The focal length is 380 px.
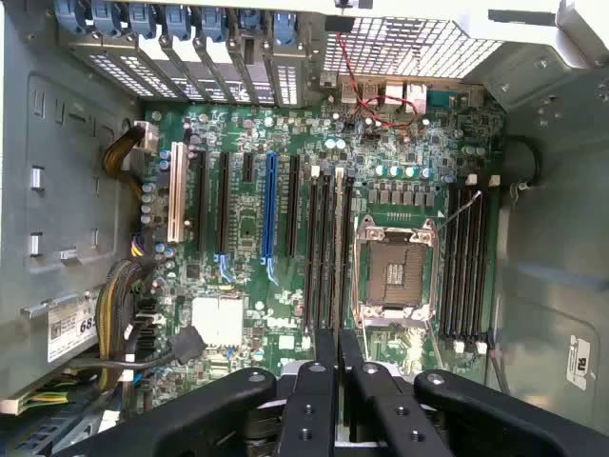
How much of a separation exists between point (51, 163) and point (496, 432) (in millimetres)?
255

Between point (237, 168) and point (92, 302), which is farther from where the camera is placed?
point (237, 168)

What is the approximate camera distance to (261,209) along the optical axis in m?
0.332

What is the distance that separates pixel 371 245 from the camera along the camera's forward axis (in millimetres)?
333

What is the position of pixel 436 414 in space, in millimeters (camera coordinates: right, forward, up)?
(35, 98, -48)

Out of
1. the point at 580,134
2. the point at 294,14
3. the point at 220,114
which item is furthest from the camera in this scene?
the point at 220,114

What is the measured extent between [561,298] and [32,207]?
1.125ft

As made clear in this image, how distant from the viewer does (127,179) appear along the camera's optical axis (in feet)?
1.016

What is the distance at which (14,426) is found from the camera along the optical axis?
252 millimetres

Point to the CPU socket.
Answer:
(395, 271)

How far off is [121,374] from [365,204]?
237 mm

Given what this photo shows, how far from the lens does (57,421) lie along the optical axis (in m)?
0.263

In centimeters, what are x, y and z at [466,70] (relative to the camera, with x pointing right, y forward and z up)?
(12.1, 27.6, 12.1)

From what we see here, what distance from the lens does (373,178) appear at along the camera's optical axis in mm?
332

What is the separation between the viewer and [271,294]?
336 mm

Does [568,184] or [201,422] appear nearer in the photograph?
[201,422]

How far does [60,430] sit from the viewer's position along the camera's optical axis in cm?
25.3

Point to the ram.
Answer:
[338, 248]

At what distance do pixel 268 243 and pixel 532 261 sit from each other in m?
0.214
